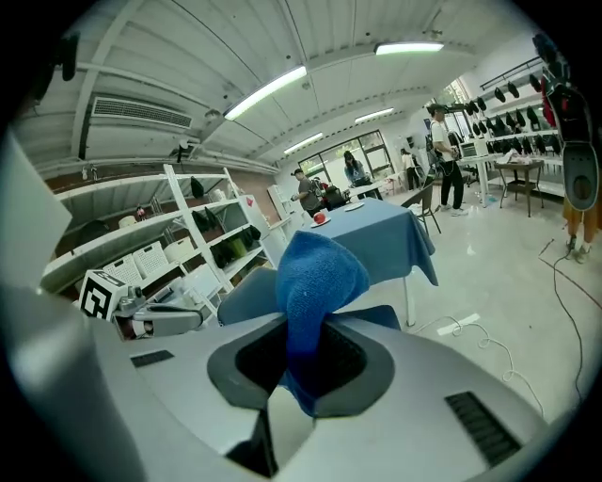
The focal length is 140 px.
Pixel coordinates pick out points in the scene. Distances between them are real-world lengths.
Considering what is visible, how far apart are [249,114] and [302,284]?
124.26 inches

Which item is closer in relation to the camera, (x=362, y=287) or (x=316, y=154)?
(x=362, y=287)

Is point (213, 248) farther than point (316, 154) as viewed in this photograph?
No

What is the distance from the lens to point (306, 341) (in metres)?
0.08

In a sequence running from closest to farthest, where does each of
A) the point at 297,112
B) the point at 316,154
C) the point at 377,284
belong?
the point at 377,284 < the point at 297,112 < the point at 316,154

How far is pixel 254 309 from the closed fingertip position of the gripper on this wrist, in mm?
386

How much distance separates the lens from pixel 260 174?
4.34 meters

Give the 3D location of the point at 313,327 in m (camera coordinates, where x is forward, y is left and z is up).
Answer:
(0.084, -0.007, -0.056)

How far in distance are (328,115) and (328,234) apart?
390.0 centimetres

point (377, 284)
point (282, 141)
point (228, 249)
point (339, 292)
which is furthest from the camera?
point (282, 141)

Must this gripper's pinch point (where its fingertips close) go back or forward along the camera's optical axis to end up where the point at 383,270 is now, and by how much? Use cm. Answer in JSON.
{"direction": "forward", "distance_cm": 48.3}

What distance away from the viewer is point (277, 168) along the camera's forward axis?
4855 millimetres

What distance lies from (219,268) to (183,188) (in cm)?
111.7

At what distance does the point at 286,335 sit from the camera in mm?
86

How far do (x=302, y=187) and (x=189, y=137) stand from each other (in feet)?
7.32

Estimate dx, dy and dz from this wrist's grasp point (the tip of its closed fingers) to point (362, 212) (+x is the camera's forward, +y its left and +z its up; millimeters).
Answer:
(640, -339, 215)

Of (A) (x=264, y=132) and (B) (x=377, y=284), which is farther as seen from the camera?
(A) (x=264, y=132)

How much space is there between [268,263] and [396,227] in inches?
82.97

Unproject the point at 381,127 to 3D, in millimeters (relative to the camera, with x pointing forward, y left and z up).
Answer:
(3841, -2778, 4029)

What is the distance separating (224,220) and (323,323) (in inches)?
101.06

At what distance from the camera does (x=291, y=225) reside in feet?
13.20

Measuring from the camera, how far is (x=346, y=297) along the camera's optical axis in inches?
3.81

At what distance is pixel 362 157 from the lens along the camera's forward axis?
4.47 meters

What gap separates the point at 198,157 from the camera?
1898mm

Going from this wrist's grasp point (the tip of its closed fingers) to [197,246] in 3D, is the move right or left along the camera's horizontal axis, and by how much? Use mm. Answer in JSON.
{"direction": "left", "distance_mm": 1031}

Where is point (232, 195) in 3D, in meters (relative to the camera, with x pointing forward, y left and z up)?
(2.084, 1.125, 0.738)

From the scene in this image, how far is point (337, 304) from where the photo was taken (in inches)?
3.63
